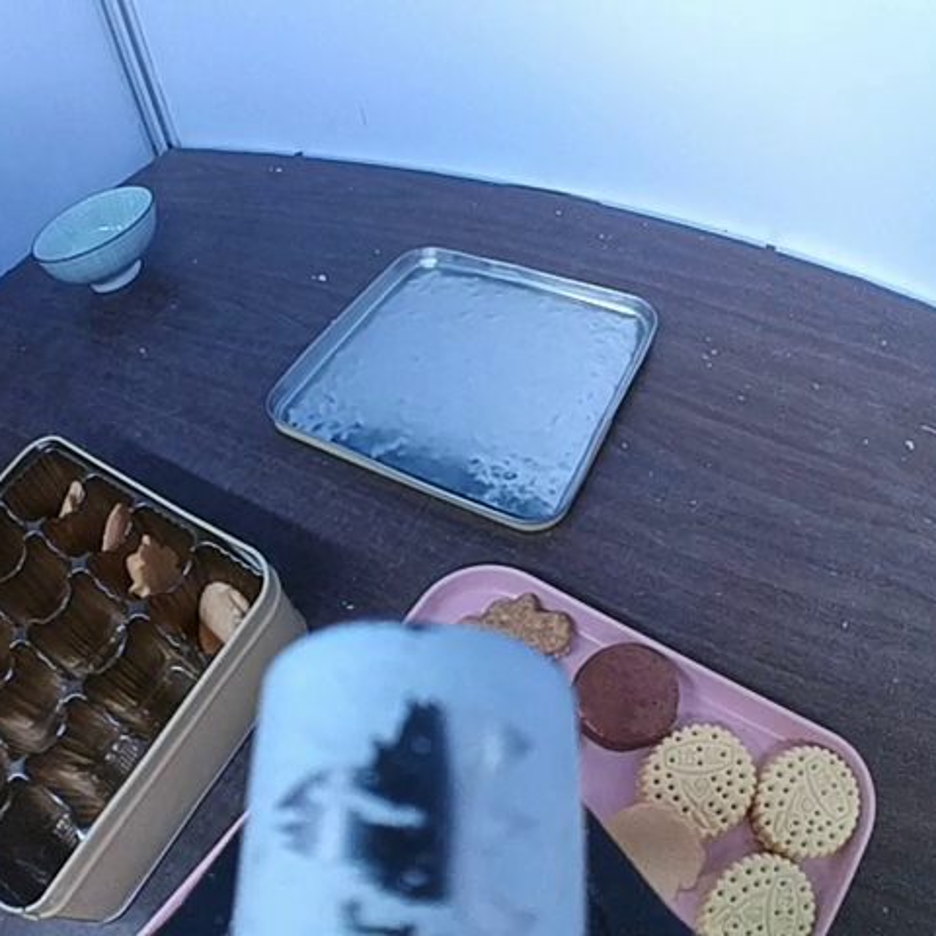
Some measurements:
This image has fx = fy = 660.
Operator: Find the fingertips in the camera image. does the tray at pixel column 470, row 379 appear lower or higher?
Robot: higher
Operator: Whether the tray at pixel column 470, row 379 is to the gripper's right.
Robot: yes
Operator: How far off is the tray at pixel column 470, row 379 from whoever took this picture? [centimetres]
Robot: around 38.3 centimetres
